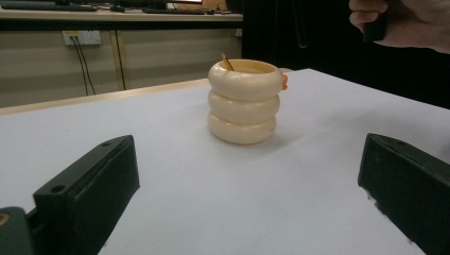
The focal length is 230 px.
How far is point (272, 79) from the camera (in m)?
0.283
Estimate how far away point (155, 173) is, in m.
0.260
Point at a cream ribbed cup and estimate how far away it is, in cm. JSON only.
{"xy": [244, 101], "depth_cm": 28.8}
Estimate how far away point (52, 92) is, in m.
1.278
